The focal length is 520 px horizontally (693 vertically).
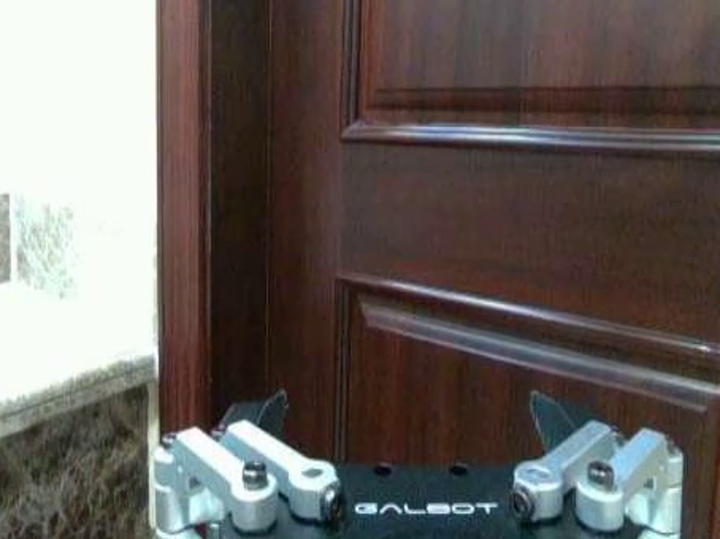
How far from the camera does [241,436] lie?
145mm

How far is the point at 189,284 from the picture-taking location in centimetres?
60.2

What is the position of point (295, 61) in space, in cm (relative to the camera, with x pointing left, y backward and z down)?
(7.7, -62.4, -19.1)

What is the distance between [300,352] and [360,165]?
0.648ft

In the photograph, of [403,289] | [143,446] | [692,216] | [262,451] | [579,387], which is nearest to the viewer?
[262,451]

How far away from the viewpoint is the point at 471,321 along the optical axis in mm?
532

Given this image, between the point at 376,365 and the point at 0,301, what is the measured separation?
20.83 inches

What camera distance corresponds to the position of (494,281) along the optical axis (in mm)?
514

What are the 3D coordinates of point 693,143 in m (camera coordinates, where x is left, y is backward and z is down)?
(-0.277, -0.410, -0.078)

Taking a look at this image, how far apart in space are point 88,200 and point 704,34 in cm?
71.8

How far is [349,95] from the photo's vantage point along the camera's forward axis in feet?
1.931

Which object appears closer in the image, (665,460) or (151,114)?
(665,460)

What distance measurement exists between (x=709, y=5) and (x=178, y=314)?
1.886 ft

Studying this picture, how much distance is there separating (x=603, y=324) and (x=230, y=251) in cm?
41.2

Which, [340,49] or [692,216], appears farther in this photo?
[340,49]

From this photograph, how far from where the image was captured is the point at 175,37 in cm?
57.3

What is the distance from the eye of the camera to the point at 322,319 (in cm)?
63.5

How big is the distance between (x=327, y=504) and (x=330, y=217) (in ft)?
1.649

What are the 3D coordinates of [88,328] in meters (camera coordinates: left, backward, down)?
(0.334, -0.654, 0.054)

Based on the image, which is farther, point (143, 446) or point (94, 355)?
point (143, 446)

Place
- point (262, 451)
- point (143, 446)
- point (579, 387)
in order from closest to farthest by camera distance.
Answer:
1. point (262, 451)
2. point (579, 387)
3. point (143, 446)

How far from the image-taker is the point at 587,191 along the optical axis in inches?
18.05

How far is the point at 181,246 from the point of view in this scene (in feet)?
1.973
